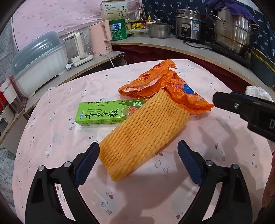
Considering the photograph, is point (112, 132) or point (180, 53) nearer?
point (112, 132)

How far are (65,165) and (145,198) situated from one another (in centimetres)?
9.7

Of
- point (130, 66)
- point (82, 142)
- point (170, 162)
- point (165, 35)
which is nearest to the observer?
point (170, 162)

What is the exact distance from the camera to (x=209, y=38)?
2.039 ft

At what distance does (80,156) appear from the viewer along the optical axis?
0.265ft

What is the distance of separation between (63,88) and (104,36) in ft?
1.525

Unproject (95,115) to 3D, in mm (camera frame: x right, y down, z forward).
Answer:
(-73, 6, 171)

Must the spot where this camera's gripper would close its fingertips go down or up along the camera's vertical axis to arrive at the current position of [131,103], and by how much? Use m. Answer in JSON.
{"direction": "up", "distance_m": 0.049}

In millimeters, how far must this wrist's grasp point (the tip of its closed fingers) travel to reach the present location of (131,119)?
28

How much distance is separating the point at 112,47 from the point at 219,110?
2.663 feet

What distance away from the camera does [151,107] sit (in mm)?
147

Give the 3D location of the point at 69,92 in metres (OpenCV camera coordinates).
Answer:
(-0.220, -0.062, 0.285)

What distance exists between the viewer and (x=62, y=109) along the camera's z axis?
23.0 centimetres

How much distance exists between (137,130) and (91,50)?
75.8cm

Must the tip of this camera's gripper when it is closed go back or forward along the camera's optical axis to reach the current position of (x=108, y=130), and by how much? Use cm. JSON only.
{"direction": "forward", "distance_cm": 4.2}

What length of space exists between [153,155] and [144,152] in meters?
0.023

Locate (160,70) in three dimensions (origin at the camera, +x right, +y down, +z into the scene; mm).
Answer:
(43, -76, 183)

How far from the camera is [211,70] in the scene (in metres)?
0.354

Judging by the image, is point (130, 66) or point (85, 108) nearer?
point (85, 108)

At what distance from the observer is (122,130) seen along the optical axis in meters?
0.136

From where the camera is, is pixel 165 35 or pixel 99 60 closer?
pixel 99 60

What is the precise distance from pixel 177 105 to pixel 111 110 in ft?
0.363

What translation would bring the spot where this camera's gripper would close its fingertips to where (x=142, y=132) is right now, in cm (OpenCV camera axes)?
(0.6, -0.8, 0.4)

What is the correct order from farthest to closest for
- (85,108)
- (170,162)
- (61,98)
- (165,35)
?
1. (165,35)
2. (61,98)
3. (85,108)
4. (170,162)

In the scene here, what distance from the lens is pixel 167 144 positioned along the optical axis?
14.5 cm

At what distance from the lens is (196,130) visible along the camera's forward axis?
0.153 meters

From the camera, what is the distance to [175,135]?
0.152 m
